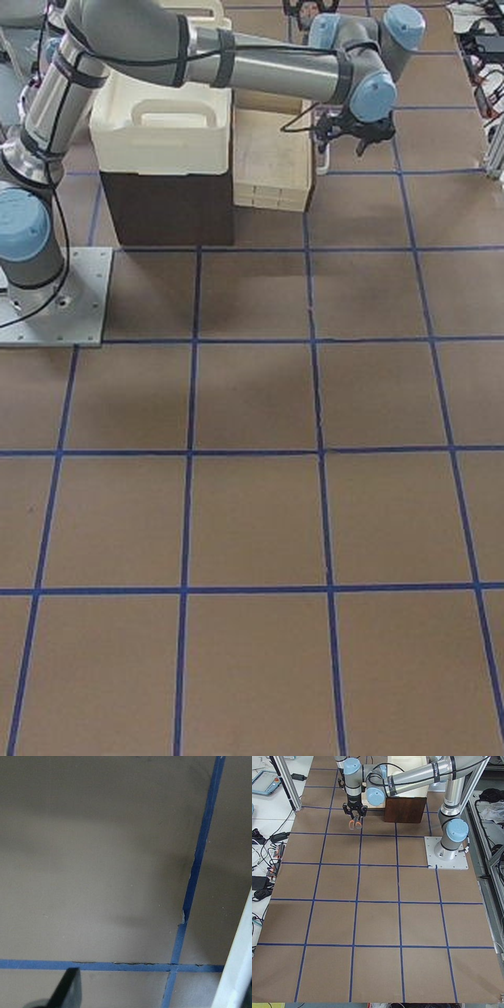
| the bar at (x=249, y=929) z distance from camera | 4.7 in |
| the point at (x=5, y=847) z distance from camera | 8.3 in |
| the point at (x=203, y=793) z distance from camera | 9.1 in |
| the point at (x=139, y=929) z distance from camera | 10.1 in |
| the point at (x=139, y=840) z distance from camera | 9.1 in |
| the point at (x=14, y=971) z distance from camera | 9.5 in |
